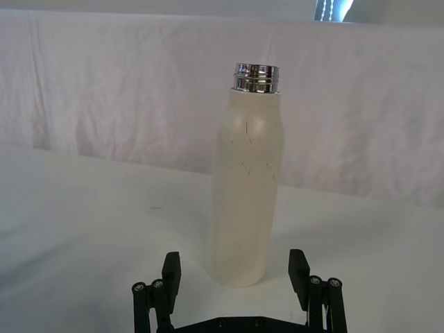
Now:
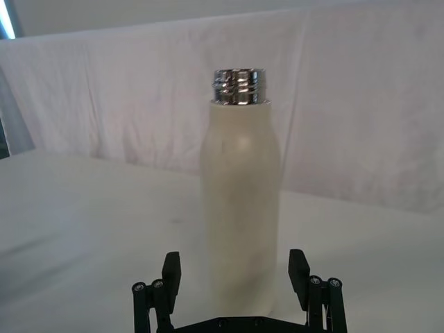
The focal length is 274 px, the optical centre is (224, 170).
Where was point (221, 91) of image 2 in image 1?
[243, 80]
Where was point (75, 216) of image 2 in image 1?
[40, 206]
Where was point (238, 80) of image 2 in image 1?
[259, 72]
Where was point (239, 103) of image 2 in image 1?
[258, 91]
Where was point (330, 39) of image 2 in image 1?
[291, 49]
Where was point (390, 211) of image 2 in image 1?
[335, 195]
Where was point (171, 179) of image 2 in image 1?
[136, 171]
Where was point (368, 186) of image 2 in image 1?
[316, 177]
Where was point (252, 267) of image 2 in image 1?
[255, 232]
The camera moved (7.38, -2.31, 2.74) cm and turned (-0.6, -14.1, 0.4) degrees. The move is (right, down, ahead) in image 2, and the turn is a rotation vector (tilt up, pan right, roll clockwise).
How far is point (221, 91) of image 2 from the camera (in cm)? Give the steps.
In image 1: (243, 80)
Lens distortion: small
Corrected for the turn = (243, 80) rotated by (0.6, 14.1, -0.4) degrees = (313, 72)
Shift in x = 313 − 221 = 92 px
Pixels from centre = 313 − 224 = 89 px
Depth = (focal length × move right − pixels from centre × move ahead) ÷ shift = (274 × 7.38 − 89 × 2.74) ÷ 92 = (2022.12 − 243.86) ÷ 92 = 1778.26 ÷ 92 = 19.3 cm
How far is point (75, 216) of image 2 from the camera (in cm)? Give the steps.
In image 1: (40, 206)
Lens distortion: small
Corrected for the turn = (40, 206) rotated by (0.6, 14.1, -0.4) degrees = (126, 200)
Shift in x = 126 − 75 = 51 px
Pixels from centre = 126 − 224 = -98 px
Depth = (focal length × move right − pixels from centre × move ahead) ÷ shift = (274 × 7.38 − (-98) × 2.74) ÷ 51 = (2022.12 − (-268.52)) ÷ 51 = 2290.64 ÷ 51 = 44.9 cm
